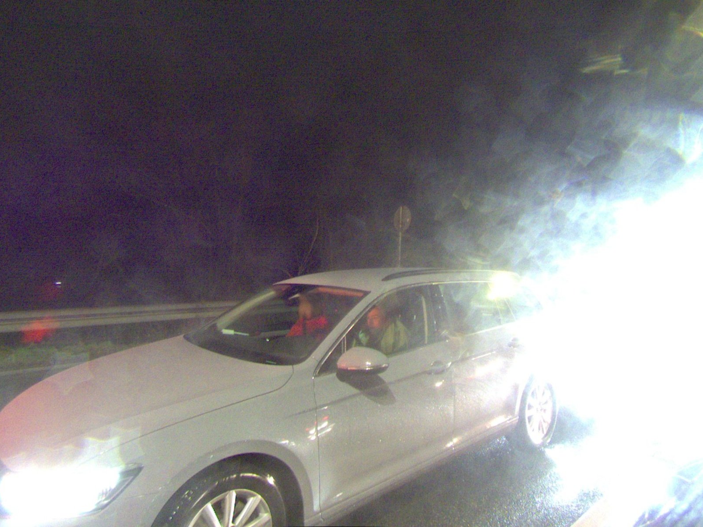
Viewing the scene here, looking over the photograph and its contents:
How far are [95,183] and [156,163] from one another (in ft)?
8.02

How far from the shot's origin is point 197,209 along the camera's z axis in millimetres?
17757

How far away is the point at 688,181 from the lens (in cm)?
3509

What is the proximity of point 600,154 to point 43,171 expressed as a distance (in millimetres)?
49294

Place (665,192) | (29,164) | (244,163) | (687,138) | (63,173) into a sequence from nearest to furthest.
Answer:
(29,164) < (63,173) < (244,163) < (665,192) < (687,138)

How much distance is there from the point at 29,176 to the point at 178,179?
4701 mm

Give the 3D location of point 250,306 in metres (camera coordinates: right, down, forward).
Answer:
(-0.82, 0.33, 3.48)

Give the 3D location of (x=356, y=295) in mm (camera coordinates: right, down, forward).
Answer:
(30, 212, 2958)

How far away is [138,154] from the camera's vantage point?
13826 millimetres

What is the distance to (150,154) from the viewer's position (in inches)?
554

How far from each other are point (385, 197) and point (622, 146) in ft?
113

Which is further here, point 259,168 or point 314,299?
point 259,168

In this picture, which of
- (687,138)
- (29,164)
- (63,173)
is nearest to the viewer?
(29,164)

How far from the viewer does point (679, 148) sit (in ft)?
141

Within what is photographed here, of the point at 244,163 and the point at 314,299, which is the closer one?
the point at 314,299

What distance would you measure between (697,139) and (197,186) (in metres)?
45.9

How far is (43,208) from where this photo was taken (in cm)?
1306

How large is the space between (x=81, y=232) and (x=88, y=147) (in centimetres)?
292

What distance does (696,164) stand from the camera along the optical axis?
35.6 meters

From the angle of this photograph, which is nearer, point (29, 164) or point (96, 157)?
point (29, 164)

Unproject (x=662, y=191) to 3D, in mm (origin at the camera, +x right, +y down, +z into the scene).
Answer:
(25378, -5646, 36515)

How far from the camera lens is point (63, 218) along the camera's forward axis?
38.7 feet

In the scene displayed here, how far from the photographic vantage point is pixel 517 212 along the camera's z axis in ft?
98.3
